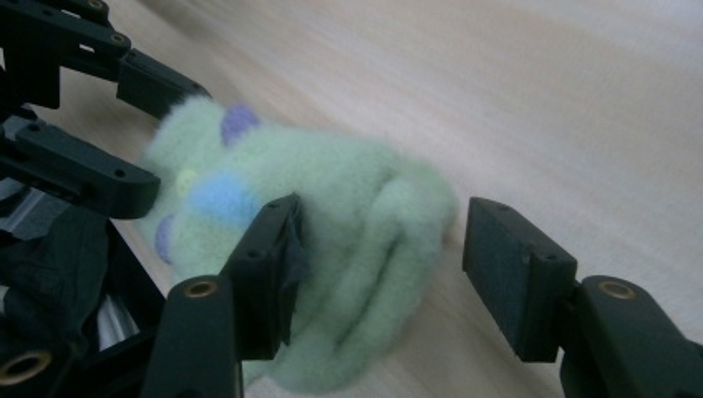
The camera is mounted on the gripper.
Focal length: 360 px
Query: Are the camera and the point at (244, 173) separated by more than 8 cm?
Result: Yes
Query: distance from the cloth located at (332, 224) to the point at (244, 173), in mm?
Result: approx 28 mm
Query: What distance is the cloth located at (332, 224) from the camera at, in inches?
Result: Close to 3.8 in.
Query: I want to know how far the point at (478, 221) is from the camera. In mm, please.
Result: Depth: 91 mm.
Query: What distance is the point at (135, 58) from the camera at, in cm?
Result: The depth is 15.2 cm.
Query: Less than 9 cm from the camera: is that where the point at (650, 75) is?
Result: No
